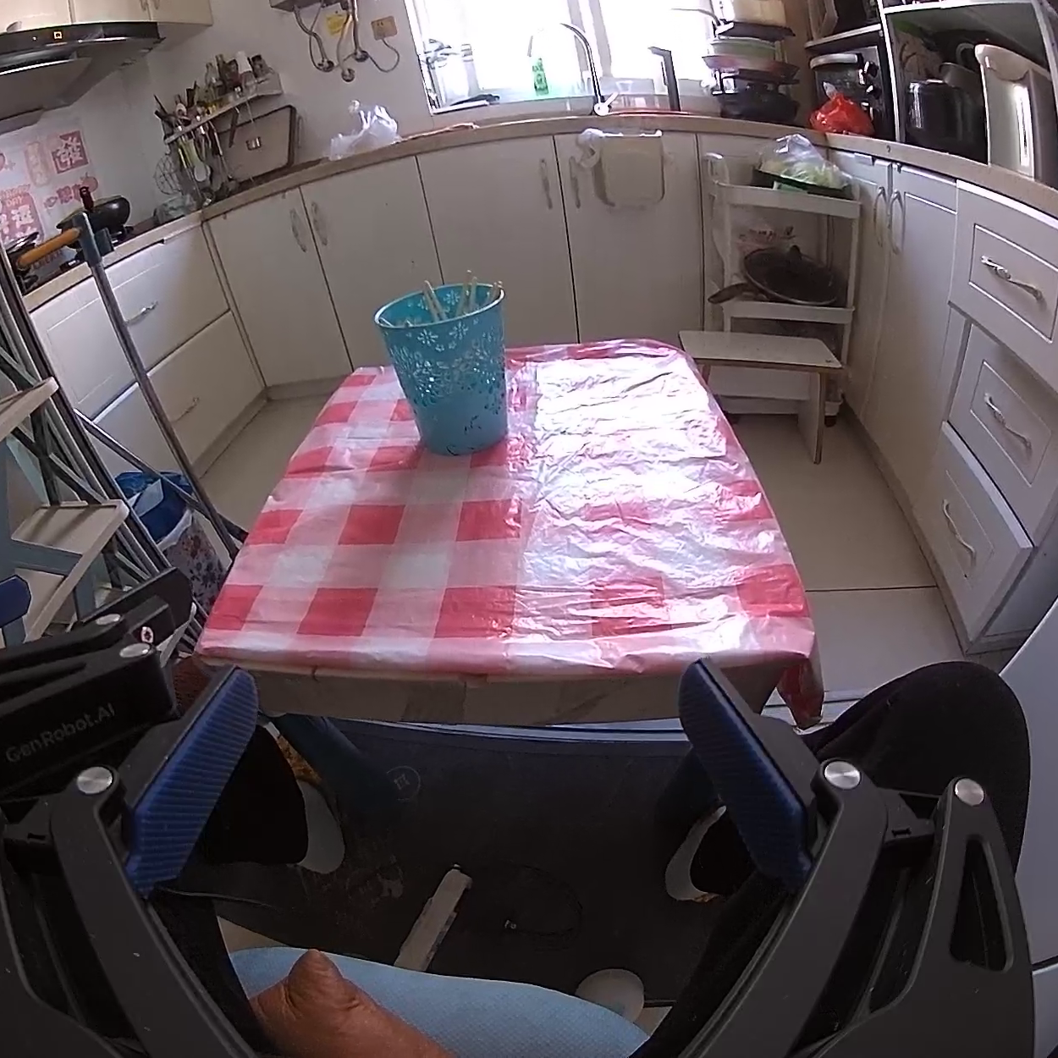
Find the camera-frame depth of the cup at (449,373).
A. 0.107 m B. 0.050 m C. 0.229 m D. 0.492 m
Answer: D. 0.492 m
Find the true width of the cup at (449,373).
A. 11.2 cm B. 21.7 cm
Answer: A. 11.2 cm
